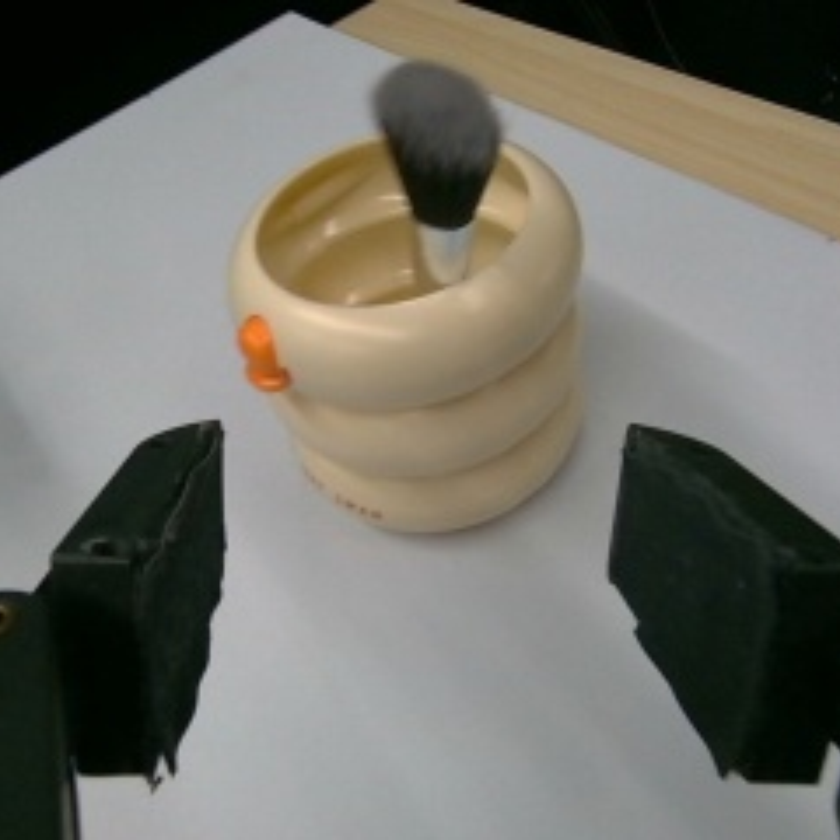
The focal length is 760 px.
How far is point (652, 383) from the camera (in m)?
0.274
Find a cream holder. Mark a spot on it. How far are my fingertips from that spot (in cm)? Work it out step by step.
Where the fingertips would meet: pixel (405, 478), depth ~ 11.2 cm
Cream holder: pixel (414, 376), depth ~ 18.9 cm
Forward = object depth - fingertip depth = 18.9 - 11.2 = 7.7 cm
Right of the fingertips ~ 0.9 cm
Down from the fingertips ~ -2.0 cm
Straight-line distance = sqrt(forward**2 + right**2 + down**2) = sqrt(7.7**2 + 0.9**2 + (-2.0)**2) = 8.0 cm
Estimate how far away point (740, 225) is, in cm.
31.4
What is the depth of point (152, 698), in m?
0.072
